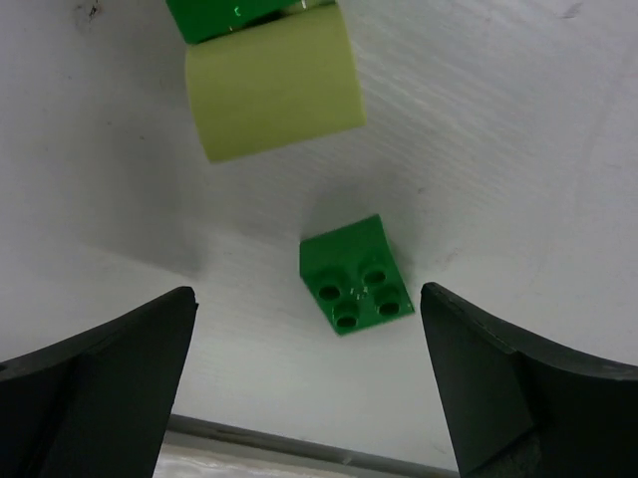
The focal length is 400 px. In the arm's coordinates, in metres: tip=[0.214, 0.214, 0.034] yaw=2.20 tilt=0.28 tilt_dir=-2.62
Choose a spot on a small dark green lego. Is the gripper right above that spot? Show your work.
Small dark green lego: at (356, 275)
Going straight down, the gripper lands at: (307, 274)
Error right in the picture ≈ 0.017 m
Error up in the picture ≈ 0.015 m
Picture right, in the arm's axes = (cos(yaw), sin(yaw)) = (cos(2.20), sin(2.20)) = (-0.589, 0.808)
Picture up, in the arm's axes = (-sin(yaw), cos(yaw)) = (-0.808, -0.589)
Move = error right * picture right + error up * picture up = 0.017 * (-0.589, 0.808) + 0.015 * (-0.808, -0.589) = (-0.022, 0.005) m
Goal = tip + move = (0.214, 0.214) + (-0.022, 0.005) = (0.192, 0.219) m
Length of the move = sqrt((-0.022)^2 + 0.005^2) = 0.023 m
Lined up (within 0.02 m)? 0.023 >= 0.02, so no
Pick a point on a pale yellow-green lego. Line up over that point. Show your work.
Pale yellow-green lego: at (273, 96)
Going straight down, the gripper lands at: (307, 274)
Error right in the picture ≈ -0.003 m
Error up in the picture ≈ 0.080 m
Picture right, in the arm's axes = (cos(yaw), sin(yaw)) = (cos(2.20), sin(2.20)) = (-0.589, 0.808)
Picture up, in the arm's axes = (-sin(yaw), cos(yaw)) = (-0.808, -0.589)
Move = error right * picture right + error up * picture up = -0.003 * (-0.589, 0.808) + 0.080 * (-0.808, -0.589) = (-0.063, -0.050) m
Goal = tip + move = (0.214, 0.214) + (-0.063, -0.050) = (0.151, 0.164) m
Length of the move = sqrt((-0.063)^2 + (-0.050)^2) = 0.080 m
Lined up to begin with (within 0.02 m)? 0.080 >= 0.02, so no
